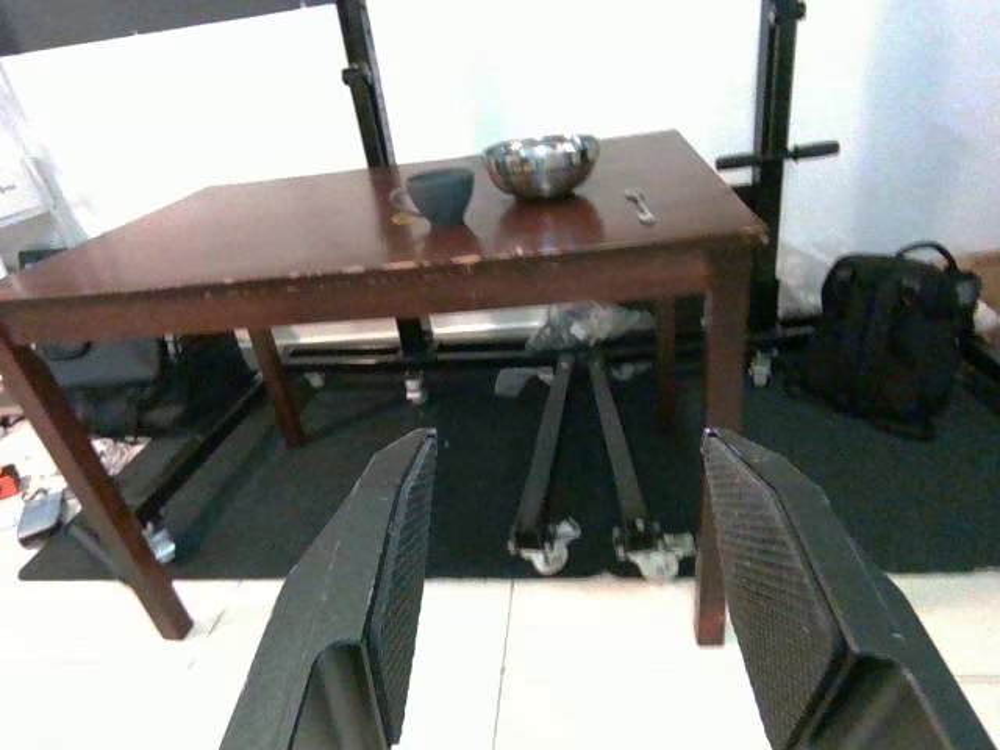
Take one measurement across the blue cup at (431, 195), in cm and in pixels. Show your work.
Actual span ≈ 6.4 cm
Endpoints: (431, 171), (431, 222)
Span in pixels = 222 - 171 = 51 px
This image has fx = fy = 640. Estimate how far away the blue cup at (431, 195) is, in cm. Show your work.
Distance = focal length * actual span / span in pixels = 640 * 6.4 / 51 = 80.3 cm
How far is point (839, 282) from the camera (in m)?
1.41
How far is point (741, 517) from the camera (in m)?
0.10
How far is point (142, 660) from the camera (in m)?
1.06
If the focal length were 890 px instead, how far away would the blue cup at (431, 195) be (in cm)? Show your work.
Distance = focal length * actual span / span in pixels = 890 * 6.4 / 51 = 111.7 cm
